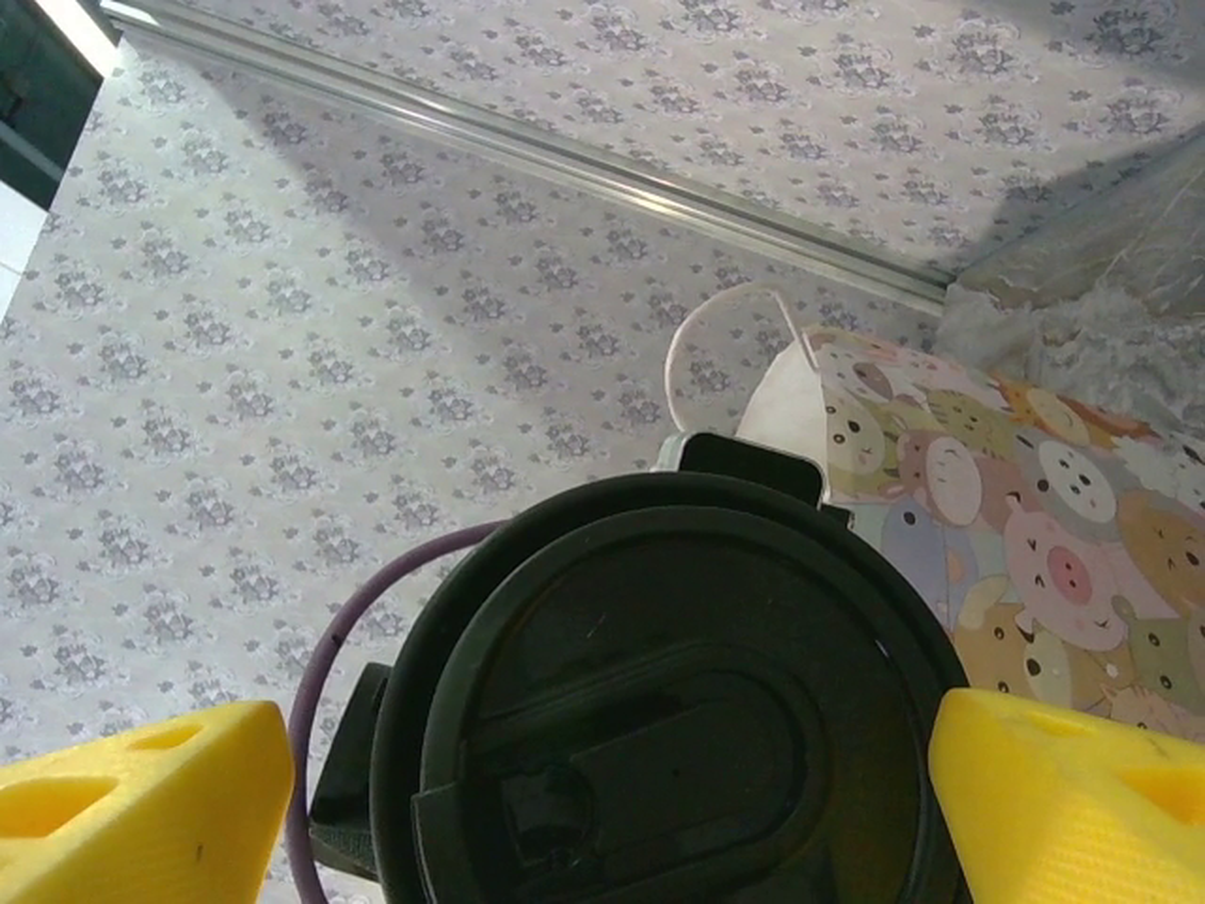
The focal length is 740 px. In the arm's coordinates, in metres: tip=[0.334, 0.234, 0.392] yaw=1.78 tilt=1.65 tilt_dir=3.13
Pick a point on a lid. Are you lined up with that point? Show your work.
Lid: pixel (659, 714)
Going straight down, the gripper lands at: (680, 752)
Gap right in the image ≈ 0.001 m
Gap up in the image ≈ 0.005 m
Image right, in the arm's axes = (cos(yaw), sin(yaw)) = (cos(1.78), sin(1.78)) = (-0.208, 0.978)
Image up, in the arm's axes = (-sin(yaw), cos(yaw)) = (-0.978, -0.208)
Move = gap right × image right + gap up × image up = 0.001 × (-0.208, 0.978) + 0.005 × (-0.978, -0.208) = (-0.005, 0.000) m
New position = tip + move = (0.334, 0.234) + (-0.005, 0.000) = (0.329, 0.234) m
Length of the move = √((-0.005)² + 0.000²) = 0.005 m
Lined up (within 0.02 m)? 0.005 < 0.02, so yes
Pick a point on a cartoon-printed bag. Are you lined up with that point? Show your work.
Cartoon-printed bag: pixel (980, 509)
Going straight down, the gripper lands at: (680, 752)
Gap right in the image ≈ 0.020 m
Gap up in the image ≈ 0.223 m
Image right, in the arm's axes = (cos(yaw), sin(yaw)) = (cos(1.78), sin(1.78)) = (-0.208, 0.978)
Image up, in the arm's axes = (-sin(yaw), cos(yaw)) = (-0.978, -0.208)
Move = gap right × image right + gap up × image up = 0.020 × (-0.208, 0.978) + 0.223 × (-0.978, -0.208) = (-0.222, -0.027) m
New position = tip + move = (0.334, 0.234) + (-0.222, -0.027) = (0.112, 0.207) m
Length of the move = √((-0.222)² + (-0.027)²) = 0.224 m
Lined up (within 0.02 m)? 0.224 ≥ 0.02, so no
